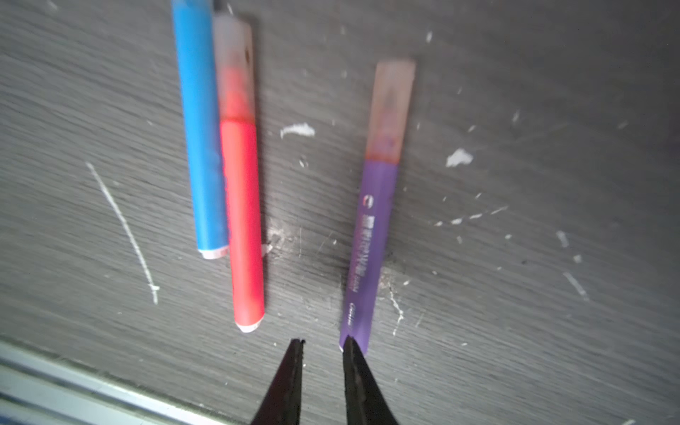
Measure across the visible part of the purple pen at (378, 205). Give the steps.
Physical span ≈ 1.5 cm
Edge pixels: (358, 202), (391, 207)
Apparent span = √((391 − 358)² + (207 − 202)²) = 33 px
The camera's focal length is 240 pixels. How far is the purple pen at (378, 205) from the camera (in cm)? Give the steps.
Depth = focal length × physical span / apparent span = 240 × 1.5 / 33 = 10.9 cm
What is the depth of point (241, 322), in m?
0.122
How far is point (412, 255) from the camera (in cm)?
12.3
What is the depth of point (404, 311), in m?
0.131
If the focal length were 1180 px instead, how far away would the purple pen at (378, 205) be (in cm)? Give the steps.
Depth = focal length × physical span / apparent span = 1180 × 1.5 / 33 = 53.6 cm
